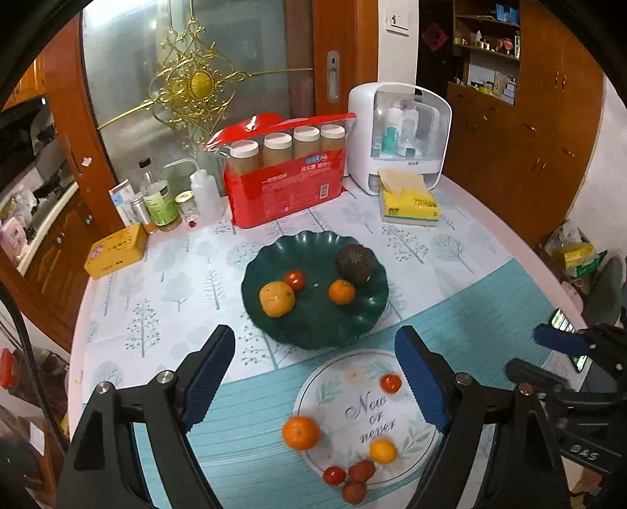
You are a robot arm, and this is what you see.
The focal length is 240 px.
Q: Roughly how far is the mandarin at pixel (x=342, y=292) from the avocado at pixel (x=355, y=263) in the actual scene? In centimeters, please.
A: 5.2 cm
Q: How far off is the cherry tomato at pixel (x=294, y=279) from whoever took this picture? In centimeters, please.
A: 38.9 cm
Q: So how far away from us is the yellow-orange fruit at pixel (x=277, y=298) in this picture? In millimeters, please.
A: 344 mm
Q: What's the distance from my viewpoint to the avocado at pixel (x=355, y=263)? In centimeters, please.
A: 38.0 cm
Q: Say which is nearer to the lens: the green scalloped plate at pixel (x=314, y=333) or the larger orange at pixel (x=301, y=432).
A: the larger orange
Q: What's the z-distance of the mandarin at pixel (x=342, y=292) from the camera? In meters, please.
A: 0.364 m
